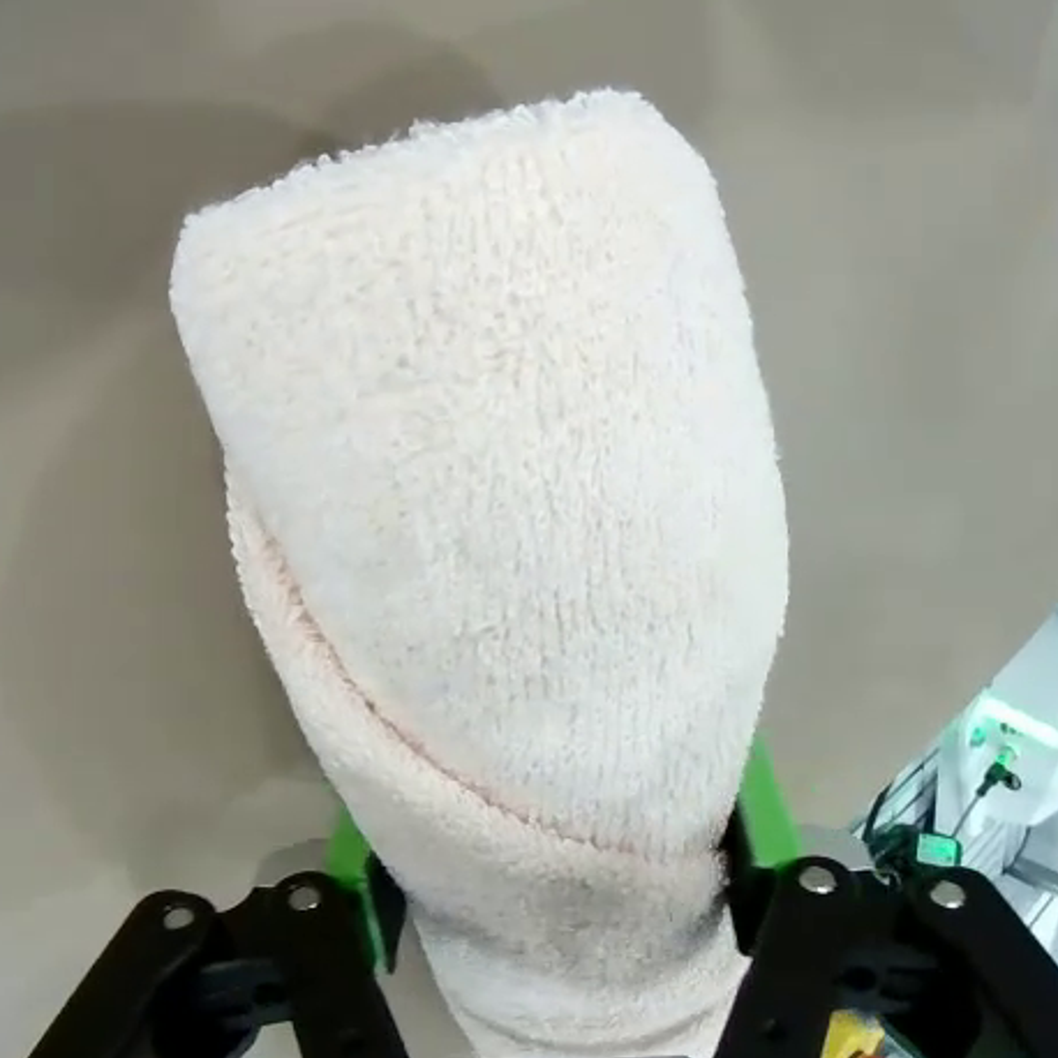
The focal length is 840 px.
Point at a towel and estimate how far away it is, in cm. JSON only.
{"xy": [467, 338], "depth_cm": 8.3}
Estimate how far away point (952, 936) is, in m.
0.085
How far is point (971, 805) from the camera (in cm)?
59.6
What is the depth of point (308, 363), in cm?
8.5
